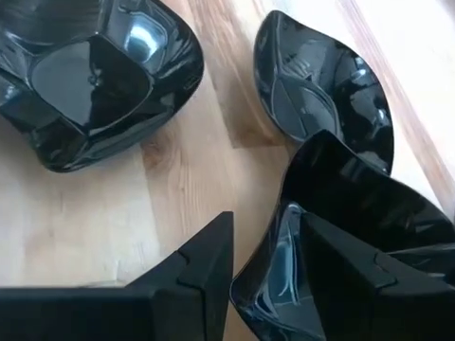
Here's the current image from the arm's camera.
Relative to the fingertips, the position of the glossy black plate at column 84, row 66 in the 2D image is higher.
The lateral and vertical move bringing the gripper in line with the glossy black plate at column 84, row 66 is 6.9 centimeters left and 5.2 centimeters up.
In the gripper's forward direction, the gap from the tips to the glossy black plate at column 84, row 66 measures 2.9 centimeters.
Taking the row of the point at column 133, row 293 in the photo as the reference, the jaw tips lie above it.
